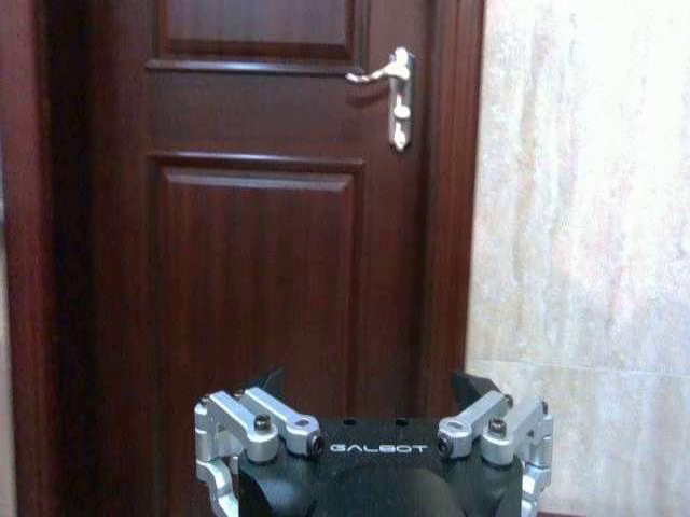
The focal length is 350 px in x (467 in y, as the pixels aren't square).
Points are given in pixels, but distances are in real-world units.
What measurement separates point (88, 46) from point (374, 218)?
24.57 inches

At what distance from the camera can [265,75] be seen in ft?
2.310

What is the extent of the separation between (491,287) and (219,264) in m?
0.535

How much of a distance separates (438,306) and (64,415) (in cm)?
73.6

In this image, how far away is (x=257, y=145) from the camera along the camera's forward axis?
28.13 inches

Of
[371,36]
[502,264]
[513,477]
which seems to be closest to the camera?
[513,477]

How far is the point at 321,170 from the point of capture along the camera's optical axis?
712 mm

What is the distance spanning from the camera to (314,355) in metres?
0.742

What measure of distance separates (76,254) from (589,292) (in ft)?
3.147

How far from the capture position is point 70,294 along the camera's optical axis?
68.2 cm

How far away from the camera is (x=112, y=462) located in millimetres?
776

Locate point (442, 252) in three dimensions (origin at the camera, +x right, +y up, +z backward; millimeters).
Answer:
(152, 7, -596)

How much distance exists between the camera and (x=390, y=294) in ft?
2.370

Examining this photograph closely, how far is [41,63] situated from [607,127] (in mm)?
977

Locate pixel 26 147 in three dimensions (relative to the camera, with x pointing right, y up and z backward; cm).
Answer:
(-57.4, 14.5, -61.3)

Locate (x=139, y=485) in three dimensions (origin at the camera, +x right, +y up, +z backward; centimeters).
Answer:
(-48.4, -38.7, -78.5)

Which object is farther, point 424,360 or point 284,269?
point 284,269

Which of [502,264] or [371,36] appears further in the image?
[371,36]

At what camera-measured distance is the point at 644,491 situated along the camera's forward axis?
0.615 m

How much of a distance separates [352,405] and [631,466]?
1.666 ft

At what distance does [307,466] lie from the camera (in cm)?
12.6

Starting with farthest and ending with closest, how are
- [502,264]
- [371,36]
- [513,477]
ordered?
[371,36]
[502,264]
[513,477]
